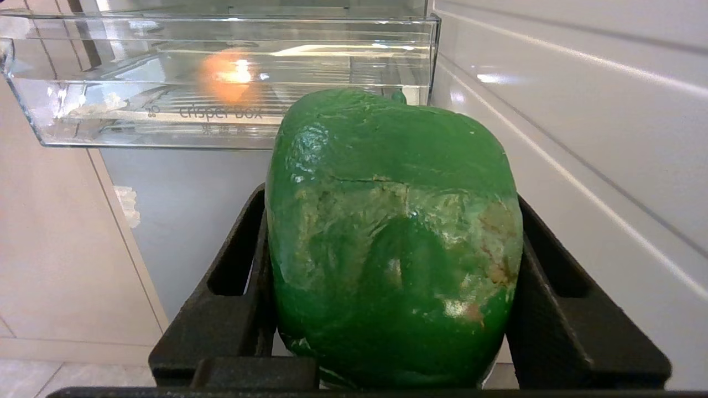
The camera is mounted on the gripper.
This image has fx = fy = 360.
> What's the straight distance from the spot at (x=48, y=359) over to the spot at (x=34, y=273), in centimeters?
37.8 centimeters
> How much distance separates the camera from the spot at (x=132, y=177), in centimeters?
64.4 centimeters
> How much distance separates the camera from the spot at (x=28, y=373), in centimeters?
107.3 centimeters
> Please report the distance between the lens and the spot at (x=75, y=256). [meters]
0.867 meters
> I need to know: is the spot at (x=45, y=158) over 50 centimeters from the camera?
Yes
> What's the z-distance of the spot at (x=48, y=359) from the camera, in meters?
1.097 meters
